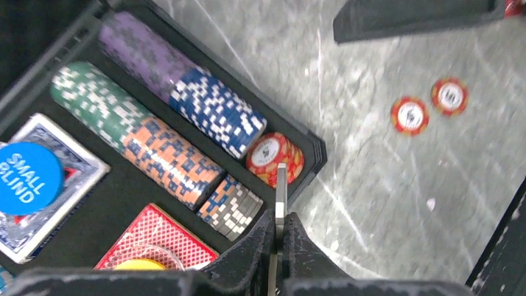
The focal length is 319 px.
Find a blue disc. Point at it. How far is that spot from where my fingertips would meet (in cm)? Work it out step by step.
Where the fingertips would meet: at (283, 216), depth ≈ 14.9 cm
Blue disc: at (21, 177), depth ≈ 21.2 cm
Ahead = object depth - fingertip depth = 21.2 - 14.9 = 6.3 cm
Right of the fingertips ≈ -17.9 cm
Down from the fingertips ≈ -1.9 cm
Distance = √(ahead² + right² + down²) = √(6.3² + (-17.9)² + (-1.9)²) = 19.1 cm
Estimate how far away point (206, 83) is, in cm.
23.7
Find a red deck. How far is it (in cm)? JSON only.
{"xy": [157, 232], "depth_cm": 23.2}
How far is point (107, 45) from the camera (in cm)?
23.7
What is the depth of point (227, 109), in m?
0.236
